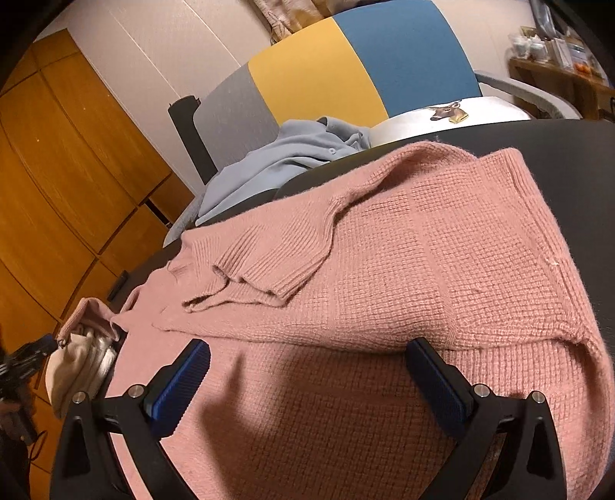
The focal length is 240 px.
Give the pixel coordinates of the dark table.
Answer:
(569, 161)

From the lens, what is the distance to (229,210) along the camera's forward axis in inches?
17.17

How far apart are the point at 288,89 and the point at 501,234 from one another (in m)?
0.846

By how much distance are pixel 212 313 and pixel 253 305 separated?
5.2 cm

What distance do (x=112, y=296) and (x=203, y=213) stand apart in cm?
50.2

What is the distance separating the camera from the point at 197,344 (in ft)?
0.335

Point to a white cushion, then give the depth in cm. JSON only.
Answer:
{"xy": [442, 123], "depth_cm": 40.5}

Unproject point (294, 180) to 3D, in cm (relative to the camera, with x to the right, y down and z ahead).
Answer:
(-1.9, -14.2, 35.8)

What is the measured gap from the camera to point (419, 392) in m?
0.089

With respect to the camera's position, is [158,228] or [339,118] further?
[158,228]

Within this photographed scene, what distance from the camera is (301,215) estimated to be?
19.8cm

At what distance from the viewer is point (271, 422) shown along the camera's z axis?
4.39 inches

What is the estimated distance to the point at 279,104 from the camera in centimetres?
70.0

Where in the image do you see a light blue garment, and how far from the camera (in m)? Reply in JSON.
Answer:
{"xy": [284, 161], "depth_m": 0.615}

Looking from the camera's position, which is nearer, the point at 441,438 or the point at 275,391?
the point at 441,438

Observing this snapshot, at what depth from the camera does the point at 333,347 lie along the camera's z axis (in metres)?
0.126

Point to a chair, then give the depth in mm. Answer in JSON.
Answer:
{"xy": [346, 77], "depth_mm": 577}

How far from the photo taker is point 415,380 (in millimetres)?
90

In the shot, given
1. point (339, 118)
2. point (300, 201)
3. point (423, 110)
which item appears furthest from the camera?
point (339, 118)

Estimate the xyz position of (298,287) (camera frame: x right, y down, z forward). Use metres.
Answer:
(-0.005, 0.012, 0.160)

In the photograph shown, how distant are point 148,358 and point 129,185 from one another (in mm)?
1284
